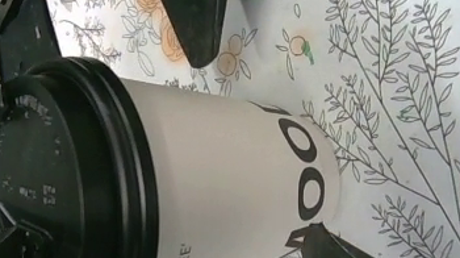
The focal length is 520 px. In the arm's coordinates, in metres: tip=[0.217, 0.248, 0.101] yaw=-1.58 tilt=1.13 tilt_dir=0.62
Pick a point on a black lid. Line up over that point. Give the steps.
Black lid: pixel (66, 161)
Spot straight below the gripper: (162, 240)
Offset right in the image ≈ 0.000 m
Offset up in the image ≈ 0.024 m
Image right, in the arm's axes = (cos(yaw), sin(yaw)) = (cos(-1.58), sin(-1.58)) = (-0.009, -1.000)
Image up, in the arm's axes = (-sin(yaw), cos(yaw)) = (1.000, -0.009)
Move = offset right * image right + offset up * image up = 0.000 * (-0.009, -1.000) + 0.024 * (1.000, -0.009) = (0.024, 0.000) m
New position = tip + move = (0.217, 0.248) + (0.024, 0.000) = (0.241, 0.248) m
Distance to move = sqrt(0.024^2 + 0.000^2) = 0.024 m
Lined up before the move (within 0.02 m)? 0.024 >= 0.02, so no
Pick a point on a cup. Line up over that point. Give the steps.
Cup: pixel (150, 194)
Spot straight below the gripper: (162, 240)
Offset right in the image ≈ 0.014 m, after correcting for the viewing angle (in raw pixels, the point is left of the landing spot)
Offset up in the image ≈ 0.015 m
Image right, in the arm's axes = (cos(yaw), sin(yaw)) = (cos(-1.58), sin(-1.58)) = (-0.009, -1.000)
Image up, in the arm's axes = (-sin(yaw), cos(yaw)) = (1.000, -0.009)
Move = offset right * image right + offset up * image up = 0.014 * (-0.009, -1.000) + 0.015 * (1.000, -0.009) = (0.015, -0.014) m
New position = tip + move = (0.217, 0.248) + (0.015, -0.014) = (0.232, 0.234) m
Distance to move = sqrt(0.015^2 + (-0.014)^2) = 0.021 m
Lined up before the move (within 0.02 m)? 0.021 >= 0.02, so no
